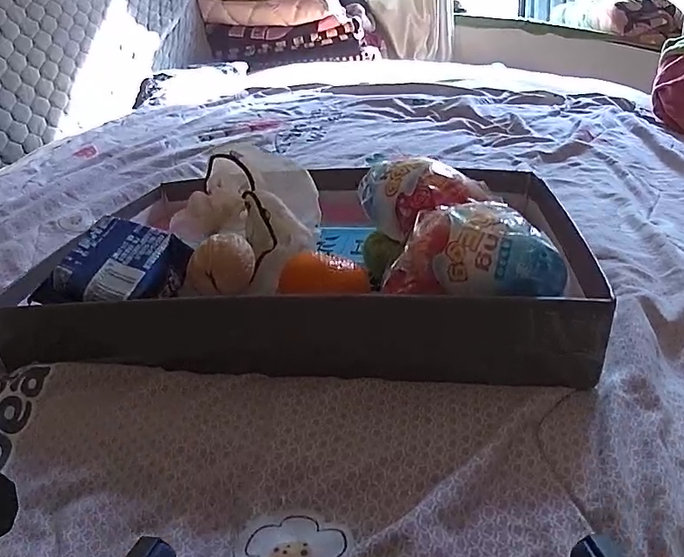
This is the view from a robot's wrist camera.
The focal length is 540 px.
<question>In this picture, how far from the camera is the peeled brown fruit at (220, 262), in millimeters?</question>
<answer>236 millimeters, roughly.</answer>
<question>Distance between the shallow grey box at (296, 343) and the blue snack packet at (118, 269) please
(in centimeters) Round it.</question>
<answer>roughly 10 centimeters</answer>
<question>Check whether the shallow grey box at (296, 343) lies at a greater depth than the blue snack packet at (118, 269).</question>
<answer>no</answer>
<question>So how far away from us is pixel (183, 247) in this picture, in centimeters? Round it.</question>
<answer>It's roughly 27 centimeters from the lens.</answer>
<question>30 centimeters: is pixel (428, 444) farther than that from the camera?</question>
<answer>no</answer>
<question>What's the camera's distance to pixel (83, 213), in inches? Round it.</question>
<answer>Pixel (83, 213) sits about 17 inches away.</answer>
